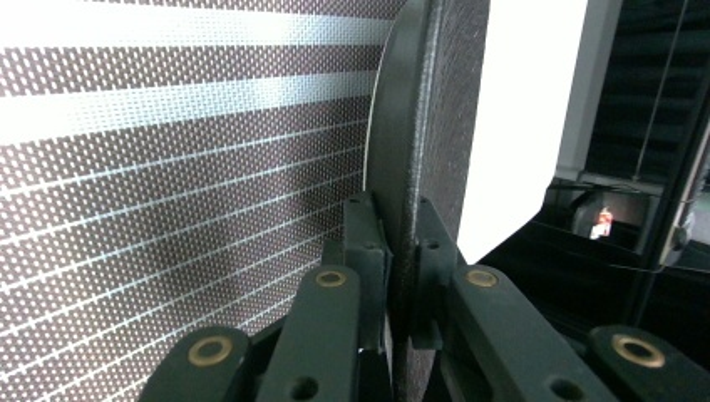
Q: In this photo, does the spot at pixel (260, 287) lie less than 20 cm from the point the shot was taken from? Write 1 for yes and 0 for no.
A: 1
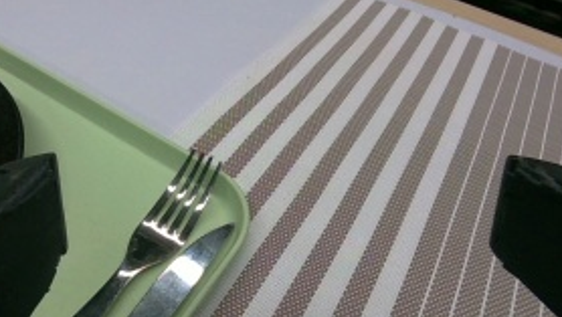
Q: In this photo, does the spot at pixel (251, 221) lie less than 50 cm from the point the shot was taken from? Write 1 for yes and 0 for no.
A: 1
